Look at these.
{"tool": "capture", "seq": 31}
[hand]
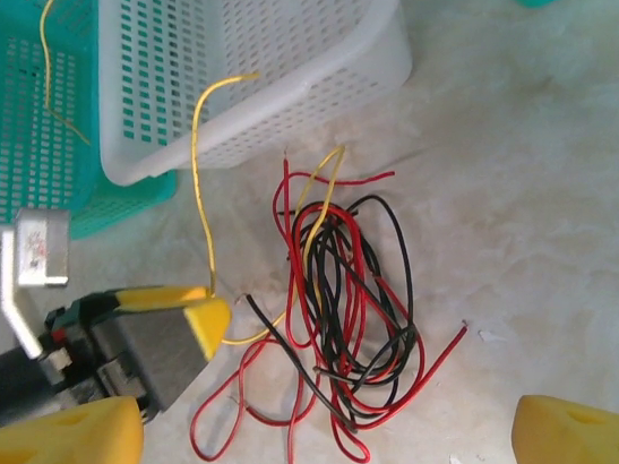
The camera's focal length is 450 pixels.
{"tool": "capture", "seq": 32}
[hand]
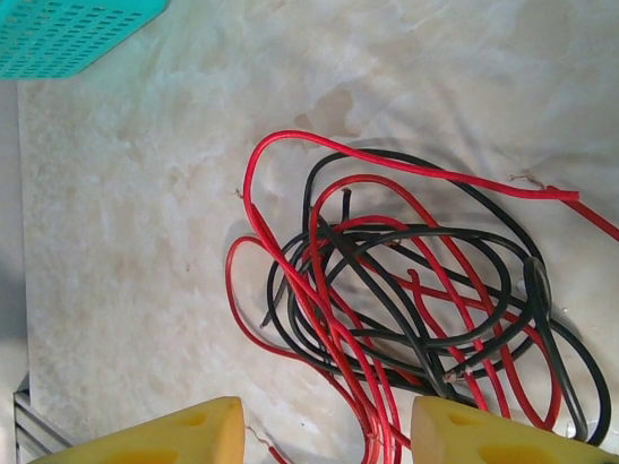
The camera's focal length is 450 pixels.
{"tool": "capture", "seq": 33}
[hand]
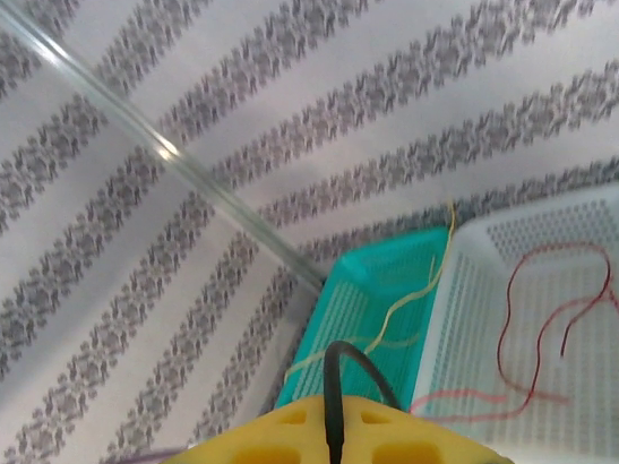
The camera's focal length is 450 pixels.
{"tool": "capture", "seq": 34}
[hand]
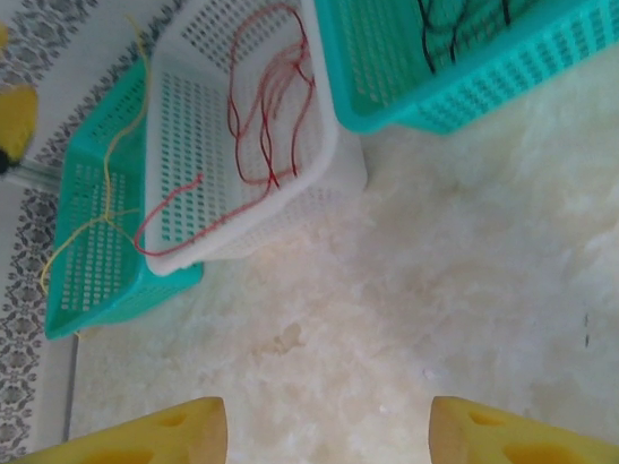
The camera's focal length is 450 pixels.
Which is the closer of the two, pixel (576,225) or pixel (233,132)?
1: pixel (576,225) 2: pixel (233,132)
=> 1: pixel (576,225)
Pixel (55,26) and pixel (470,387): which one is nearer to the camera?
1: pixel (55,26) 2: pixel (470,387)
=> 2: pixel (470,387)
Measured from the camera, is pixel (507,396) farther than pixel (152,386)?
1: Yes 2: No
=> 2: No
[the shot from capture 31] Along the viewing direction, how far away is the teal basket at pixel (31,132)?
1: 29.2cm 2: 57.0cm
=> 2: 57.0cm
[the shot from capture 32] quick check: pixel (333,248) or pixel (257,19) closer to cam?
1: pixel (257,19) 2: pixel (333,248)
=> 2: pixel (333,248)
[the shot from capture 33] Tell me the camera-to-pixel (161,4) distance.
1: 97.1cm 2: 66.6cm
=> 2: 66.6cm
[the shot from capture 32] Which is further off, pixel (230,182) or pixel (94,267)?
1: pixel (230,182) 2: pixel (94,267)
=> 2: pixel (94,267)
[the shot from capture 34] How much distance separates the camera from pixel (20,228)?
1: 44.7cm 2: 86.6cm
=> 2: 86.6cm
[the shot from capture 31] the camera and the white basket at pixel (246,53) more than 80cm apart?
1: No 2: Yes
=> 1: No
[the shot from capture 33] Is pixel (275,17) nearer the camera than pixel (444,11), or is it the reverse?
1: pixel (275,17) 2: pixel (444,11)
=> 2: pixel (444,11)
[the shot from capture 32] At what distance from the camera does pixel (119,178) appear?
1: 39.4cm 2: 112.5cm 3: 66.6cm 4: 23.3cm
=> 1: 39.4cm
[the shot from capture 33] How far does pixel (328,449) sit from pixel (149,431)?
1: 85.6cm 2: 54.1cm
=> 1: 85.6cm
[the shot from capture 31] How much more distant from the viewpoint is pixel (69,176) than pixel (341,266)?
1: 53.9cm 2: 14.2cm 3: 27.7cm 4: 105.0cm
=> 3: 27.7cm
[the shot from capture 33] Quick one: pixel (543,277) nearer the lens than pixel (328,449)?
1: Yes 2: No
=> 2: No
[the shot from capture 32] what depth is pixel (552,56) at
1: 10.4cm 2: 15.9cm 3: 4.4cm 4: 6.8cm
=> 2: 15.9cm
